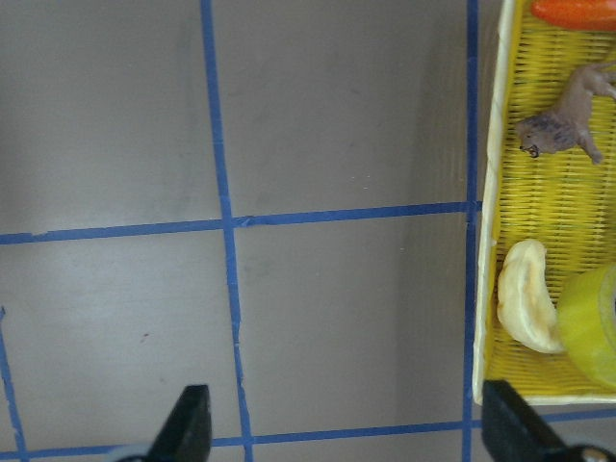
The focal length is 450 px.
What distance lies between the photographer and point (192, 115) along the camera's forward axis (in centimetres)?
41.1

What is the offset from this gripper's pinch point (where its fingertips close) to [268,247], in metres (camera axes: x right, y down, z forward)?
(-0.053, -0.043, 0.278)

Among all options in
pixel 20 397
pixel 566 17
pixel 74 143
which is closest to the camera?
pixel 566 17

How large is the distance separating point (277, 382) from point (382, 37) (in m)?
0.354

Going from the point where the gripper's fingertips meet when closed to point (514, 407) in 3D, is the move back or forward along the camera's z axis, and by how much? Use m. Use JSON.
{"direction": "back", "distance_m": 0.036}

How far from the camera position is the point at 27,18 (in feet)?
1.287

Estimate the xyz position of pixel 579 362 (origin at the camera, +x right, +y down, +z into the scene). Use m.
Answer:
(0.240, 0.115, 0.395)

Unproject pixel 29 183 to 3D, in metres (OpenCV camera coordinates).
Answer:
(-0.265, -0.046, 0.423)

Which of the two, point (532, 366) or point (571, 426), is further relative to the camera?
point (571, 426)

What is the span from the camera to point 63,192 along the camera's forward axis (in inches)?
16.73

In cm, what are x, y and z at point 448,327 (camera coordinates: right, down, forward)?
(14.2, 9.8, 45.9)

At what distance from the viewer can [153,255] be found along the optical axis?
0.439 meters

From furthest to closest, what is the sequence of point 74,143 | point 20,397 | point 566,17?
point 20,397 > point 74,143 > point 566,17

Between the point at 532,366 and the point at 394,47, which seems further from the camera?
the point at 532,366

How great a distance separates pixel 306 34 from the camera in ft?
1.307

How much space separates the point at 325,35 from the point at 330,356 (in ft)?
1.023

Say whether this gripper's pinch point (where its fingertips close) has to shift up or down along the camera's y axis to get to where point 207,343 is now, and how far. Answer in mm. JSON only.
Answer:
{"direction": "down", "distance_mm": 56}

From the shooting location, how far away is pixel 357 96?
41.0 cm

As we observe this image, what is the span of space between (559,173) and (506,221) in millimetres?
66

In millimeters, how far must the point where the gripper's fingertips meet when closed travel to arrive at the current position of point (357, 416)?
350

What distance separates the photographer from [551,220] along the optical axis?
435mm

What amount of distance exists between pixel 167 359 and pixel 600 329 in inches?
15.79

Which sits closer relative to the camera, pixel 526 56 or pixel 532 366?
pixel 526 56

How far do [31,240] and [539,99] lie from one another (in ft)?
1.636

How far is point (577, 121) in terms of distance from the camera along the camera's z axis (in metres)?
0.381

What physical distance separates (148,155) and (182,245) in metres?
0.091

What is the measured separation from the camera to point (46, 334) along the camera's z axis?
1.492ft
